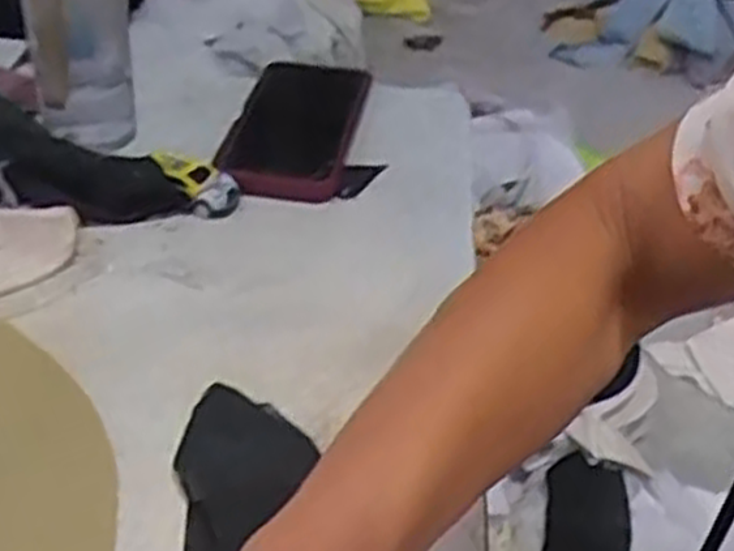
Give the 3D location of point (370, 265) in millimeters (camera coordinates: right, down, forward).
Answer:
(2, -6, 569)

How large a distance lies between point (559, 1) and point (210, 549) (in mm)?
1692

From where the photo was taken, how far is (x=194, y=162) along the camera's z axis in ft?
2.013

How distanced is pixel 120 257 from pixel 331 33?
1.189 meters

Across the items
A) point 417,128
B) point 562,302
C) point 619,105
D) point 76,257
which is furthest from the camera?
point 619,105

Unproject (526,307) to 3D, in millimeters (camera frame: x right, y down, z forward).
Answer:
(54, 11, 345)

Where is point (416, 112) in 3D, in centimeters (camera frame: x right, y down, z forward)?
(3.5, -11.5, 71.4)

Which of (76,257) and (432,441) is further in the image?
(76,257)

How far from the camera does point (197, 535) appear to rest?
401 mm

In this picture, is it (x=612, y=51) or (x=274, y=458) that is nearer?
(x=274, y=458)

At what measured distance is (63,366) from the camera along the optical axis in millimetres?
483

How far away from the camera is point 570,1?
6.216 ft

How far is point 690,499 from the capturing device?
953 millimetres

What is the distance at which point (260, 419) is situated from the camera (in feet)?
1.443

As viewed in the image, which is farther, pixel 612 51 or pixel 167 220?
pixel 612 51

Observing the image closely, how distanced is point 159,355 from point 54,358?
0.166ft

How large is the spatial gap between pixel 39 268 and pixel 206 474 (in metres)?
0.187

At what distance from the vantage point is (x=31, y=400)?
0.455m

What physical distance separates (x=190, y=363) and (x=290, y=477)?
9.7 cm

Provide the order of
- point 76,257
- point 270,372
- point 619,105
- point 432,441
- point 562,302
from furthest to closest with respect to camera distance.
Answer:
point 619,105, point 76,257, point 270,372, point 562,302, point 432,441

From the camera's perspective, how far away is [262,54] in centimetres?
152.2

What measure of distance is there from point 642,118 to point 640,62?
11.3cm

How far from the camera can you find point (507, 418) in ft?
1.092
